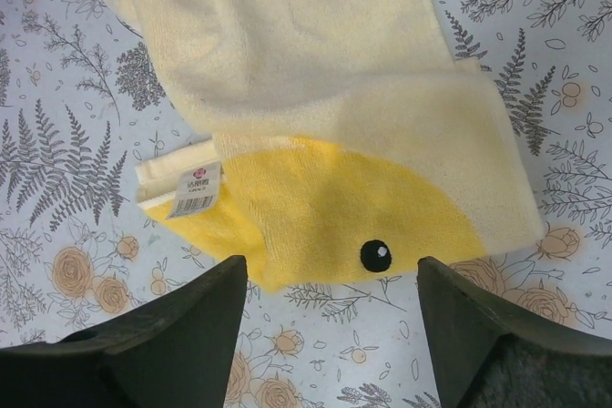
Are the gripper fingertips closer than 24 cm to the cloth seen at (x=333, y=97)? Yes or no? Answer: Yes.
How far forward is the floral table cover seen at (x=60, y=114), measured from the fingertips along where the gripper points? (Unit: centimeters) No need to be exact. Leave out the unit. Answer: 17
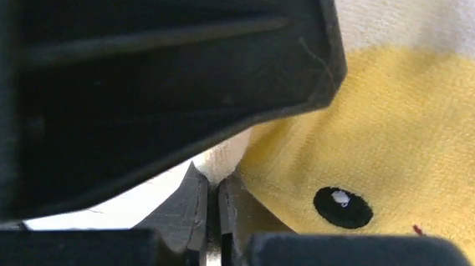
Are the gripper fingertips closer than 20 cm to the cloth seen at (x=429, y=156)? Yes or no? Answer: Yes.
